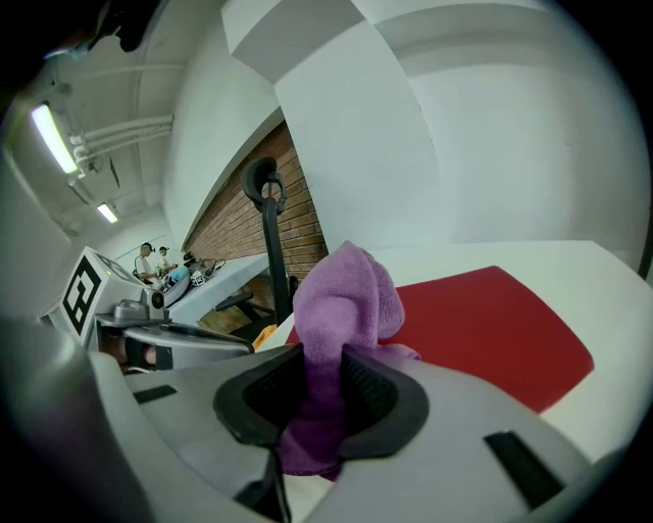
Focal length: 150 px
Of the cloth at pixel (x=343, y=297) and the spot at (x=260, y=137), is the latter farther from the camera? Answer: Yes
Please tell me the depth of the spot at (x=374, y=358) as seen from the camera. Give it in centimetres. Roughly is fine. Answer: Roughly 7 centimetres.
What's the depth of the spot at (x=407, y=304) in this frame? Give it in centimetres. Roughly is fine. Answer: It's about 15 centimetres away.
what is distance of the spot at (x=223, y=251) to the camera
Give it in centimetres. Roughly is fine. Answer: Depth: 165 centimetres.
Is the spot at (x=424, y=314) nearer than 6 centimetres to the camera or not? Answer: No
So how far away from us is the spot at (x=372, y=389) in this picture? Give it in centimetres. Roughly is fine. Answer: Estimated at 6 centimetres.
